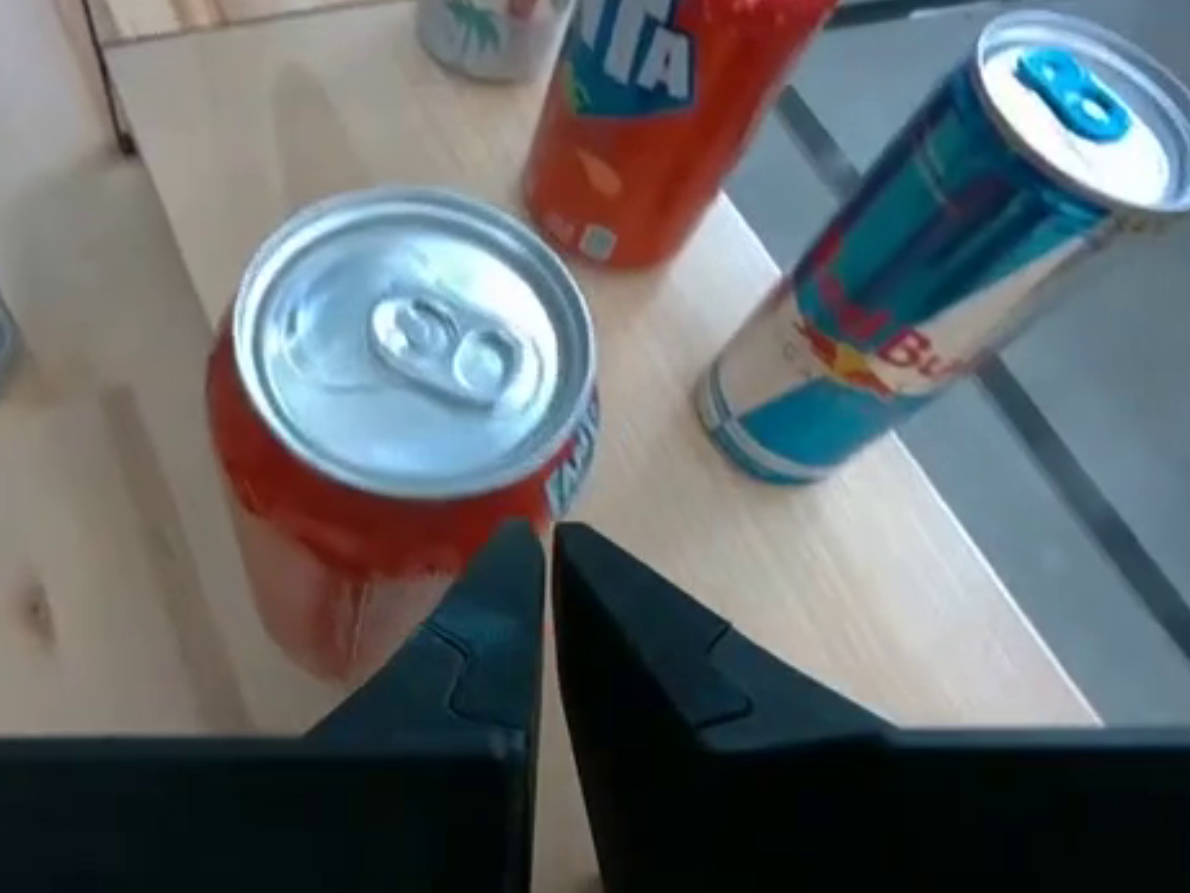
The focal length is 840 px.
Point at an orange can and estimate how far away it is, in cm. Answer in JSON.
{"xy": [690, 32], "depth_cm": 20.7}
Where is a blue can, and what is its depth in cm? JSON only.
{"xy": [1051, 156], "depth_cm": 15.4}
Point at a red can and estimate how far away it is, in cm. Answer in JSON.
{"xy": [403, 352], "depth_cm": 11.9}
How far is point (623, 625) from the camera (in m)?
0.07
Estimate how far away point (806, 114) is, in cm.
173.4
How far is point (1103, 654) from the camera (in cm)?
127.3
